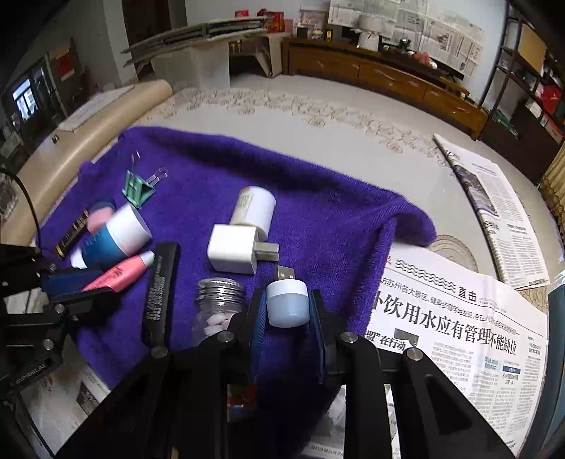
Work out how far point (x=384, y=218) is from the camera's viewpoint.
Depth: 13.3 cm.
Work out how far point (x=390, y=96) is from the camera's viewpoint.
Depth: 134.7 cm.
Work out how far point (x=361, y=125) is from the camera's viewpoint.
Depth: 27.2 cm.
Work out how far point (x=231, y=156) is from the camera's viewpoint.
Depth: 18.5 cm.
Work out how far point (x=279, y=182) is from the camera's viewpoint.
Depth: 17.7 cm.
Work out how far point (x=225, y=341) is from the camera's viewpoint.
Depth: 7.3 cm.
